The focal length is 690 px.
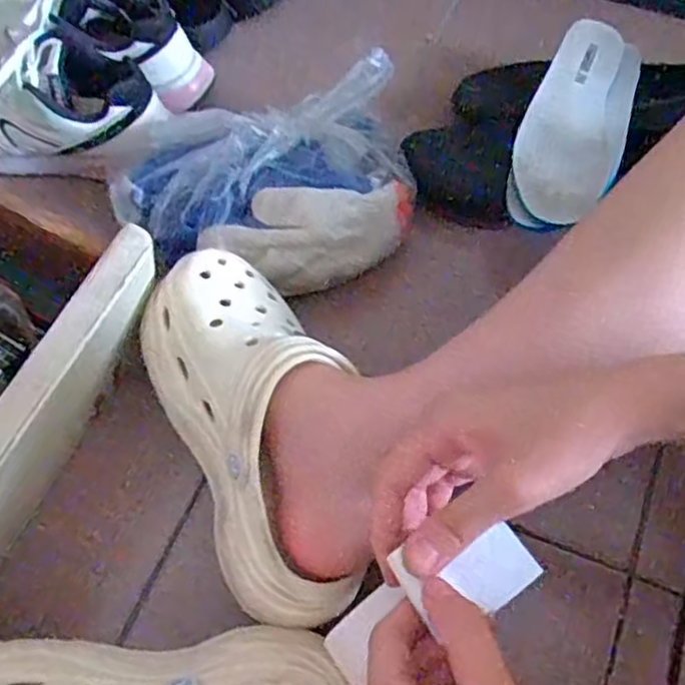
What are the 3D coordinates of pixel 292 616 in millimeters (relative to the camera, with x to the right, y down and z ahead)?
(-30, 164, 412)

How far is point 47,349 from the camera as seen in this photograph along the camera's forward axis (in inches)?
16.38

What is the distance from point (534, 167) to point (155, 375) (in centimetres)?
35.3

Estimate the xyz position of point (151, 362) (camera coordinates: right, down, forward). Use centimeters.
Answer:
(-13.4, 1.4, 48.5)

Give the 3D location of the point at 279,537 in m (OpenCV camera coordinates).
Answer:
(-0.037, 0.116, 0.411)

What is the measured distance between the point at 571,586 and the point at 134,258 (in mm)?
373

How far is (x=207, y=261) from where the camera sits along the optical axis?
48.4 cm

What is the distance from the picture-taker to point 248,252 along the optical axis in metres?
0.534

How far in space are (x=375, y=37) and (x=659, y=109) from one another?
0.418m

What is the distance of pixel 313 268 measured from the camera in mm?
542

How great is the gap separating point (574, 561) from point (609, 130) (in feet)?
1.189

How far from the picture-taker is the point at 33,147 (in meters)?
0.617

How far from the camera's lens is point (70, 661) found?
390 millimetres

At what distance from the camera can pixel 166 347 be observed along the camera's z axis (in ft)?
1.553

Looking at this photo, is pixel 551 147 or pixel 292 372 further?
pixel 551 147

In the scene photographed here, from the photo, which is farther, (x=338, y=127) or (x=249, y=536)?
(x=338, y=127)

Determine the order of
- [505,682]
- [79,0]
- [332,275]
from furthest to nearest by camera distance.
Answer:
[79,0]
[332,275]
[505,682]

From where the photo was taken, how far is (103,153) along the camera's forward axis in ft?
1.994

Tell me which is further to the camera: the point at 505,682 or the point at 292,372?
the point at 292,372

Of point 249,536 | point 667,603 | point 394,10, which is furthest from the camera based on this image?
point 394,10

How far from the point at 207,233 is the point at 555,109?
0.327 meters

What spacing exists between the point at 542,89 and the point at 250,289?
0.332 metres

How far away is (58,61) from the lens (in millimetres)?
595
